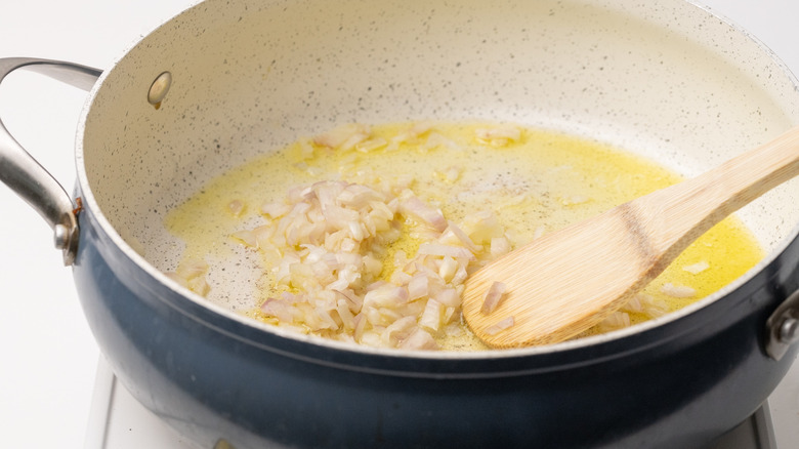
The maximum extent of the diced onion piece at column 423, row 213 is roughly 18 millimeters.
